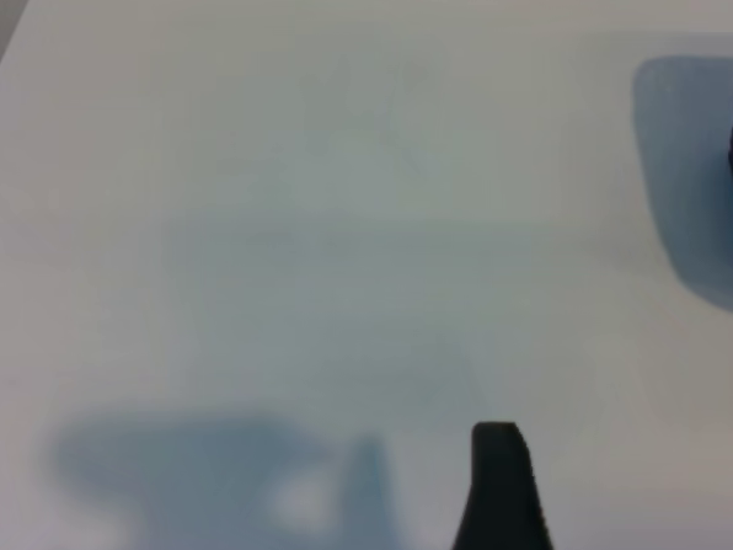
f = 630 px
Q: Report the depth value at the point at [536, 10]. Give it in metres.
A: That's 0.444 m.
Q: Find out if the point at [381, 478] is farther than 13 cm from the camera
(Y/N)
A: Y.
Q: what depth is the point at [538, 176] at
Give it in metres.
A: Maybe 0.372 m.
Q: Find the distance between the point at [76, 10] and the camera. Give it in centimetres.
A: Around 43.8 cm.
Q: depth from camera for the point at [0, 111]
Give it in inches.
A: 15.5 in from the camera.
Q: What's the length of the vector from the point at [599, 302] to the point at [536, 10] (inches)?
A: About 9.1 in apart.
